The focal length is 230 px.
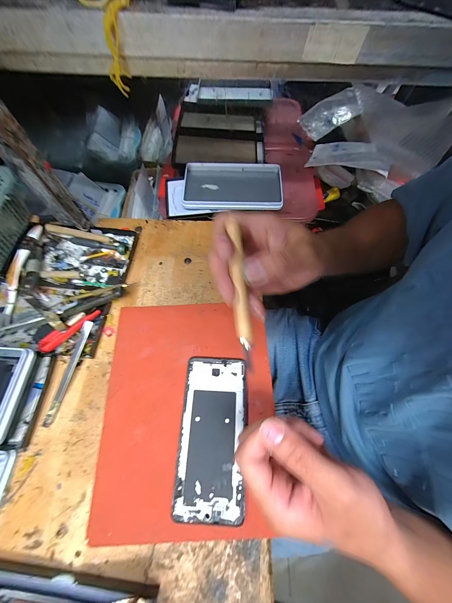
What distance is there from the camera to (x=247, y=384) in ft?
0.908

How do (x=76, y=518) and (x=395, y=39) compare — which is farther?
(x=76, y=518)

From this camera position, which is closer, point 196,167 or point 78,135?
point 196,167

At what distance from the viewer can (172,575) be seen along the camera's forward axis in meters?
0.215

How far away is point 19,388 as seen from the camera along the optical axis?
0.251m

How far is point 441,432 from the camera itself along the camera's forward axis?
0.722ft

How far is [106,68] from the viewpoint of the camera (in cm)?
21.1

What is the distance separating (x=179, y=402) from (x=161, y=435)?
0.038 m

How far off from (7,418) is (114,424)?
10.5 cm

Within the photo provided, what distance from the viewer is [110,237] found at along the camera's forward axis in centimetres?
36.0

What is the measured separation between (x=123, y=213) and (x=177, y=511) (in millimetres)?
522

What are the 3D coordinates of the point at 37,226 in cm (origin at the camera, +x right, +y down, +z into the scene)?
(-28.7, -11.4, 34.4)

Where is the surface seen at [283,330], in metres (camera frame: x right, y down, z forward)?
(0.117, 0.059, 0.464)

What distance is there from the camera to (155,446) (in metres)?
0.250

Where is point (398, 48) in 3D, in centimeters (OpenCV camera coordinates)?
(14.5, -21.2, 18.9)

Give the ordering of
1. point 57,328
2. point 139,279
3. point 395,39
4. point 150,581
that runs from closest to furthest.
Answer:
point 395,39 → point 150,581 → point 57,328 → point 139,279

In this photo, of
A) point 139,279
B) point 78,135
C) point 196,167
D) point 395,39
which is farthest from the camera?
point 78,135

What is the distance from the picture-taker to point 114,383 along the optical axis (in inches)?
10.86

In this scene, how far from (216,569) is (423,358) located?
288 millimetres

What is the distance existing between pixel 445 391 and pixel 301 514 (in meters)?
0.166

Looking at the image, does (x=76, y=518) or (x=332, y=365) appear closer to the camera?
(x=76, y=518)

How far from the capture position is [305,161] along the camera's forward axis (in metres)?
0.469

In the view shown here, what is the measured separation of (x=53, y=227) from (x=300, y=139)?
50.3 cm
